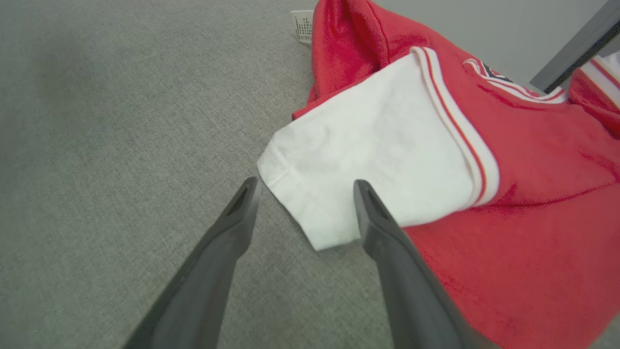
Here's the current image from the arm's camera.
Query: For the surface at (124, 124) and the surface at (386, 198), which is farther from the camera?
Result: the surface at (124, 124)
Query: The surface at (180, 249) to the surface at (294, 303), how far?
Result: 0.063 m
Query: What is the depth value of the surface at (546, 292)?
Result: 0.108 m
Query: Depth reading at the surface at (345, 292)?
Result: 0.116 m
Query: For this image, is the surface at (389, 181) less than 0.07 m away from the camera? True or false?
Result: false
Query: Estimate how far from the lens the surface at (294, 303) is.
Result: 0.112 m
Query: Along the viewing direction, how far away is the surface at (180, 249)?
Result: 0.120 m
